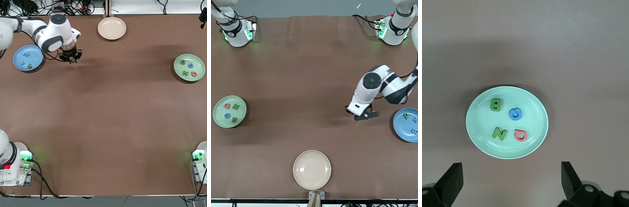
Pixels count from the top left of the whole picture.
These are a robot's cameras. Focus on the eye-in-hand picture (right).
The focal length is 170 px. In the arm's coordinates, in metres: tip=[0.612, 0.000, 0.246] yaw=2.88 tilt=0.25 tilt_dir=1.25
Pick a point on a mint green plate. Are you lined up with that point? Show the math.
Mint green plate: at (479, 129)
Where the gripper would land: (518, 92)
Error right in the picture ≈ -0.102 m
Error up in the picture ≈ -0.097 m
Picture right, in the arm's axes = (cos(yaw), sin(yaw)) = (cos(2.88), sin(2.88)) = (-0.966, 0.259)
Picture up, in the arm's axes = (-sin(yaw), cos(yaw)) = (-0.259, -0.966)
Move = error right × picture right + error up × picture up = -0.102 × (-0.966, 0.259) + (-0.097) × (-0.259, -0.966) = (0.124, 0.067) m
Target = tip + move = (0.612, 0.000) + (0.124, 0.067) = (0.736, 0.067) m
Length of the move = √(0.124² + 0.067²) = 0.141 m
Lined up (within 0.02 m)? 0.141 ≥ 0.02, so no
